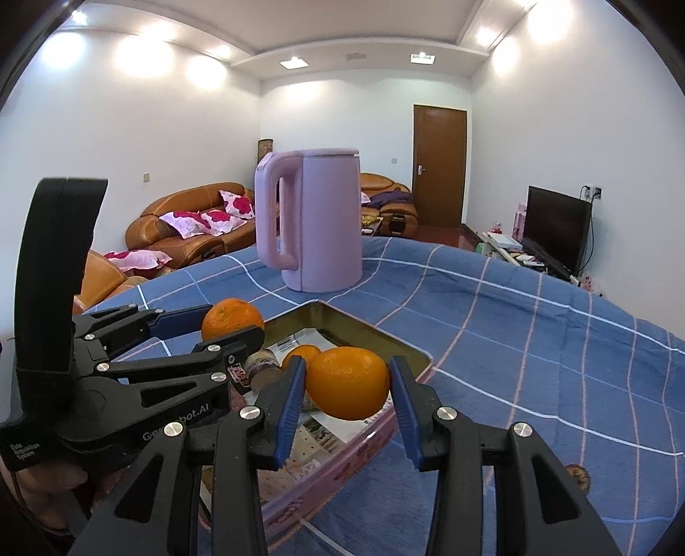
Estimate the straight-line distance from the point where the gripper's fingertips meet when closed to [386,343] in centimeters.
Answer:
10.9

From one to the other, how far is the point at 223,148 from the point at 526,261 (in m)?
3.835

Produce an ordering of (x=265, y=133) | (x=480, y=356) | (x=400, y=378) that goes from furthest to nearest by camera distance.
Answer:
1. (x=265, y=133)
2. (x=480, y=356)
3. (x=400, y=378)

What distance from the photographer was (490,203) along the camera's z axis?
2.842m

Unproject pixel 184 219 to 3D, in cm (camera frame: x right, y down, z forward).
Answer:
(-139.7, -65.4, 191.6)

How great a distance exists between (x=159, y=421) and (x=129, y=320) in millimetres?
95

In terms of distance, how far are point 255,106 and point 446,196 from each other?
3.606 metres

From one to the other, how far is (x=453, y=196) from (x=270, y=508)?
451.5 centimetres

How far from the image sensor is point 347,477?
14.5 cm

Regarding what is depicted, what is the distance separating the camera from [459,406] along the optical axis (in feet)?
0.663

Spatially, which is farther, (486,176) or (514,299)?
(486,176)

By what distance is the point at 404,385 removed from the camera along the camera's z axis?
92 mm

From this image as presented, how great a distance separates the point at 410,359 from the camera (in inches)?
8.40

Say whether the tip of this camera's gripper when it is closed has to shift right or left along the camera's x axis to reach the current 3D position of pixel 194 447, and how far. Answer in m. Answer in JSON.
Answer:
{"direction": "left", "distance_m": 0.046}

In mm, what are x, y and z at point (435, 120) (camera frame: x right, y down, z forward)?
(1438, -2761, 3340)

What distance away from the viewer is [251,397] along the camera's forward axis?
215 mm

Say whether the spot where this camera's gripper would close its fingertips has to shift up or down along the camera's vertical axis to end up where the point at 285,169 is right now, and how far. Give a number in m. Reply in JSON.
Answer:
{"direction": "up", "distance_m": 0.195}

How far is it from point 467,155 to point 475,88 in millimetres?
1191

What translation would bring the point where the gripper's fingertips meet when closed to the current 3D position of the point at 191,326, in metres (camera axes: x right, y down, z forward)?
(-0.114, -0.013, 0.040)

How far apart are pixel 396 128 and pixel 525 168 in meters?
2.385

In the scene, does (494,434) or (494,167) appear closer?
(494,434)

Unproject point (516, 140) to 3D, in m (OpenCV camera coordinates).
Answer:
(1.737, -1.568, 1.907)

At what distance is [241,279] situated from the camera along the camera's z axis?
1.358ft

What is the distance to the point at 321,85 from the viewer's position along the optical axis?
332.8 cm

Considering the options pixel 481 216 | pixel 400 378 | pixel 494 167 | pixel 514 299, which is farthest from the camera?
pixel 481 216

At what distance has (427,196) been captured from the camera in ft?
12.892

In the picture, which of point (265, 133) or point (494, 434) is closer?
point (494, 434)
